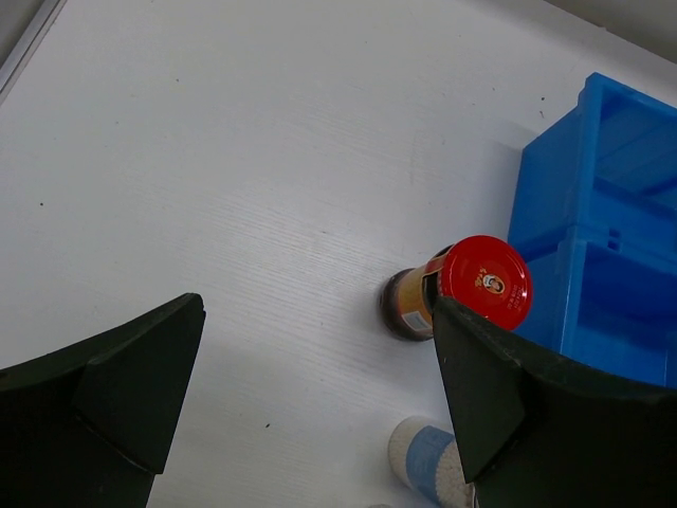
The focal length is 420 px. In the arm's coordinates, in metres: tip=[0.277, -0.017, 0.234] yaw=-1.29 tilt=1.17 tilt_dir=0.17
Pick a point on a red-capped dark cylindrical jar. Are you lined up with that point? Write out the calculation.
Red-capped dark cylindrical jar: at (480, 270)
Going straight down, the gripper lands at: (261, 345)
Gap right in the image ≈ 0.126 m
Gap up in the image ≈ 0.041 m
Image right, in the arm's axes = (cos(yaw), sin(yaw)) = (cos(-1.29), sin(-1.29)) = (0.277, -0.961)
Image up, in the arm's axes = (-sin(yaw), cos(yaw)) = (0.961, 0.277)
Move = gap right * image right + gap up * image up = 0.126 * (0.277, -0.961) + 0.041 * (0.961, 0.277) = (0.074, -0.110) m
New position = tip + move = (0.277, -0.017) + (0.074, -0.110) = (0.351, -0.127) m
Length of the move = sqrt(0.074^2 + (-0.110)^2) = 0.133 m
Lined up (within 0.02 m)? 0.133 >= 0.02, so no
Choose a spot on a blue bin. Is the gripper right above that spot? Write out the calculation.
Blue bin: at (593, 227)
Going straight down, the gripper lands at: (261, 345)
Gap right in the image ≈ 0.245 m
Gap up in the image ≈ 0.087 m
Image right, in the arm's axes = (cos(yaw), sin(yaw)) = (cos(-1.29), sin(-1.29)) = (0.277, -0.961)
Image up, in the arm's axes = (-sin(yaw), cos(yaw)) = (0.961, 0.277)
Move = gap right * image right + gap up * image up = 0.245 * (0.277, -0.961) + 0.087 * (0.961, 0.277) = (0.151, -0.211) m
New position = tip + move = (0.277, -0.017) + (0.151, -0.211) = (0.428, -0.228) m
Length of the move = sqrt(0.151^2 + (-0.211)^2) = 0.259 m
Lined up (within 0.02 m)? 0.259 >= 0.02, so no
